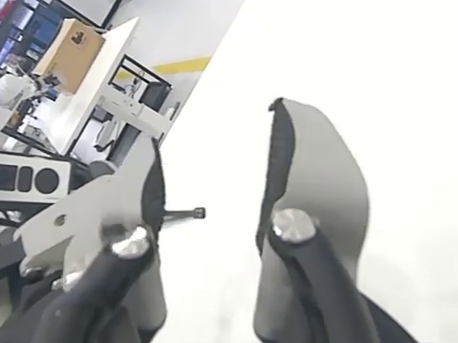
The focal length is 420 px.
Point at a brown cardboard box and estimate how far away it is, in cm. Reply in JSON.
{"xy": [68, 58], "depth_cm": 201.3}
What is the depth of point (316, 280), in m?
0.077
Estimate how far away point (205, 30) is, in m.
2.871
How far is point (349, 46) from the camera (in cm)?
41.8
